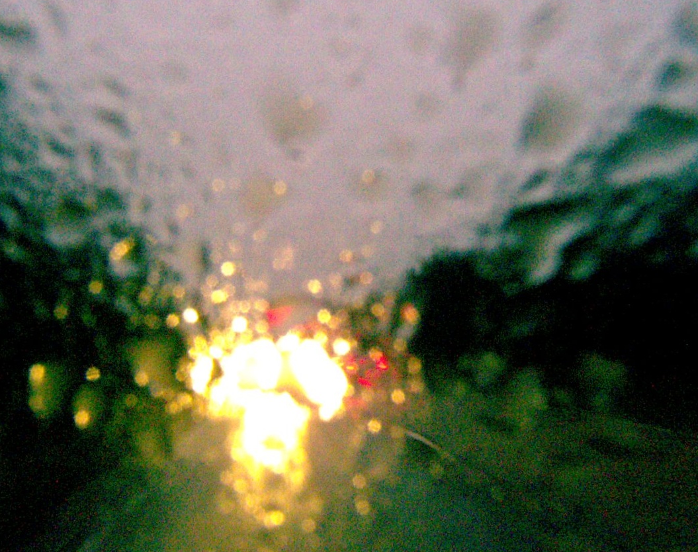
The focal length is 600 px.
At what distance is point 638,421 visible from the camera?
11654 mm

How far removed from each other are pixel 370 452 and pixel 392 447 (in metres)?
0.66

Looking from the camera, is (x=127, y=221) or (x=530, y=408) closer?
(x=530, y=408)

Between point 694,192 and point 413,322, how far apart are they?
28.6 metres

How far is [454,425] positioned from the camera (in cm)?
1222

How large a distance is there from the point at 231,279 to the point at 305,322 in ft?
176

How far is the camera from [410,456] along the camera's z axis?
29.2ft

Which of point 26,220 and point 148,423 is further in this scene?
point 26,220

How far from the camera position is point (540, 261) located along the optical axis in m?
30.9

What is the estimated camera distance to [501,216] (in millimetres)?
36154

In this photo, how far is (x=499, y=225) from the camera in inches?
1406

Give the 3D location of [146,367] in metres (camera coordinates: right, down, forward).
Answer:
(-10.96, 4.86, 31.13)

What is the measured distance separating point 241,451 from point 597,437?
584 centimetres

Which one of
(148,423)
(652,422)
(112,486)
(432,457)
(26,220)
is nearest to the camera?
(112,486)

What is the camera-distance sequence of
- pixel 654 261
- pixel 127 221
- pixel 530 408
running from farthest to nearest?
pixel 127 221, pixel 654 261, pixel 530 408

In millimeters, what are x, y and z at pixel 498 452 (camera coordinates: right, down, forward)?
(2237, 2683, 9187)

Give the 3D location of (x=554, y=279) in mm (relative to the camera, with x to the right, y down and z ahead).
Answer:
(8261, 249, 26042)

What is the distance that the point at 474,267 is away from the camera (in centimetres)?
3243

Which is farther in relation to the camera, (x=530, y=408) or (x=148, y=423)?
(x=530, y=408)

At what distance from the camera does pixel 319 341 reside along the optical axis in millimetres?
56710

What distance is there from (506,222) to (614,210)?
46.5 ft

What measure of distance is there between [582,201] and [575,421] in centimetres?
1537

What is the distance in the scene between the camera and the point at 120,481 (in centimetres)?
767
